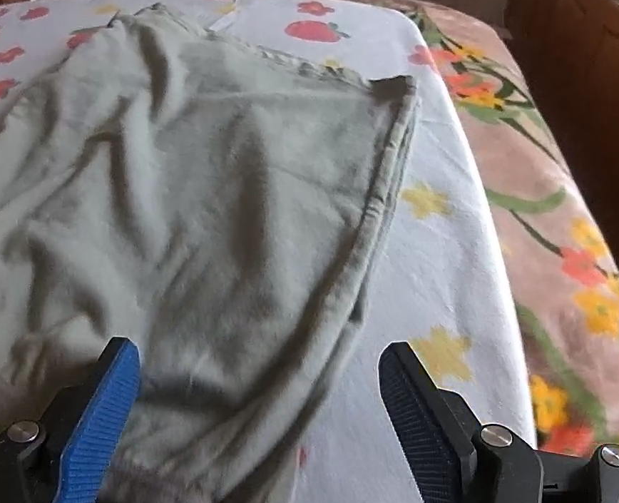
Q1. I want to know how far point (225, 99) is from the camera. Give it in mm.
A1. 222 millimeters

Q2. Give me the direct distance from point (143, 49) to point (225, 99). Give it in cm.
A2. 8.3 centimeters

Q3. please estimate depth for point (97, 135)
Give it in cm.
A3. 19.1 centimeters

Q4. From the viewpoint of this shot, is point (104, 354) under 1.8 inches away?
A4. nope

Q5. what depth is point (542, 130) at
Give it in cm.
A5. 79.7 centimeters

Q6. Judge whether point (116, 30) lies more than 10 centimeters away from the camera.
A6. yep

